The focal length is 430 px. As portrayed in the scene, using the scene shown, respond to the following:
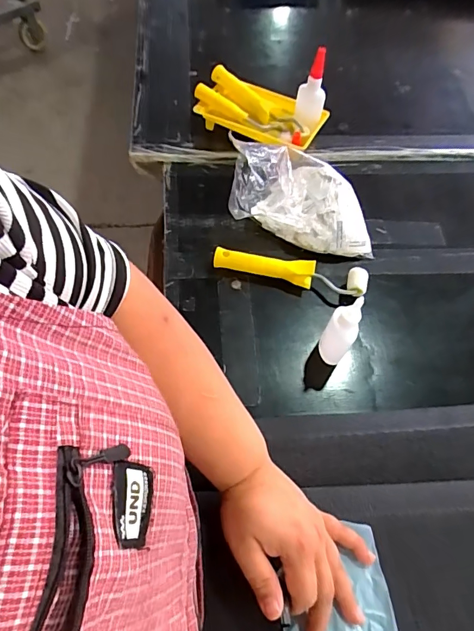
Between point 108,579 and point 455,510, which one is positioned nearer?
point 108,579

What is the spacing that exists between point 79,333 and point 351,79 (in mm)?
837

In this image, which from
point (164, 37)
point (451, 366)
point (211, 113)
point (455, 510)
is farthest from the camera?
point (164, 37)

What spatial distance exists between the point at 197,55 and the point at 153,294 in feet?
2.304

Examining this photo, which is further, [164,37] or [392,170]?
[164,37]

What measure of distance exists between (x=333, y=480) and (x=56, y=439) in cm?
34.8

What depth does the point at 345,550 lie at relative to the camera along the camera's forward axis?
0.411 m

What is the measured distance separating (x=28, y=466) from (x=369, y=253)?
0.538 meters

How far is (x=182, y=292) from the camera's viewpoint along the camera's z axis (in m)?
0.572

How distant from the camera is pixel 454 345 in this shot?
0.560 m

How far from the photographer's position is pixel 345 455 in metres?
0.465

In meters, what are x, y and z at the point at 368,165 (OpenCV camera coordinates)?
(0.220, -0.251, 0.725)

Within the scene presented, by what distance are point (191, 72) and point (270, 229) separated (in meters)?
0.420

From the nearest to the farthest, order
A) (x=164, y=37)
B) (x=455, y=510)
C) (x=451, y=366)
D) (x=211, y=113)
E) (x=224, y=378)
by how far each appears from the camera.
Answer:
(x=224, y=378)
(x=455, y=510)
(x=451, y=366)
(x=211, y=113)
(x=164, y=37)

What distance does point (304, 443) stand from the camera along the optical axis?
47.0cm

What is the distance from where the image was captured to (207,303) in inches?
22.26

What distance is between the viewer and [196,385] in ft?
1.189

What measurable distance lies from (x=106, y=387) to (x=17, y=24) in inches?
103.05

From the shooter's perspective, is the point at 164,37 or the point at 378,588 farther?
the point at 164,37

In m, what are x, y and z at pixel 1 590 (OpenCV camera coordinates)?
(-0.079, 0.093, 0.146)

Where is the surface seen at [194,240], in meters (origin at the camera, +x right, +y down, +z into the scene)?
(-0.060, -0.106, 0.618)

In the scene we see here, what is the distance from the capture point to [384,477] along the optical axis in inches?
17.97

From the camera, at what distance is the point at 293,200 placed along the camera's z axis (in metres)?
0.558
